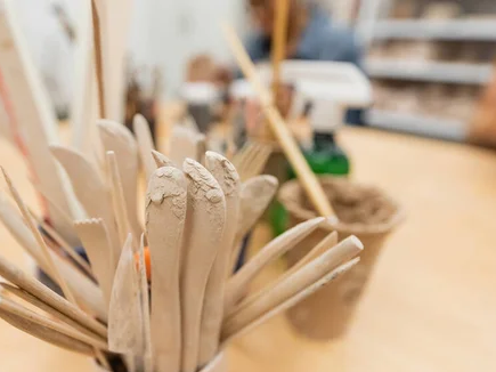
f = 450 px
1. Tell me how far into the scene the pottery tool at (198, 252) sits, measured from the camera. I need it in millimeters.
Roughly 240 millimeters from the viewpoint.
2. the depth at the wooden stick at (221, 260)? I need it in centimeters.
About 26.6 centimeters from the camera.
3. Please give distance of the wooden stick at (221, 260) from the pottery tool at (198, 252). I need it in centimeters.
Best guess: 3.0 centimeters.
